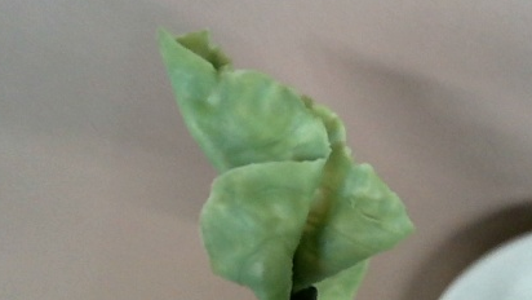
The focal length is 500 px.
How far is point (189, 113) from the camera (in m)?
0.152
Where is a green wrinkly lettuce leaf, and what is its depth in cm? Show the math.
Pixel: (297, 216)
Opposite edges: (202, 235), (318, 104)
Span in pixels = √((318 − 202)² + (235 − 104)²) = 175 px
Real span ≈ 5.1 cm
Depth = focal length × real span / span in pixels = 500 × 5.1 / 175 = 14.6 cm
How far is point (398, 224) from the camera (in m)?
0.145
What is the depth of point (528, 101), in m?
0.265
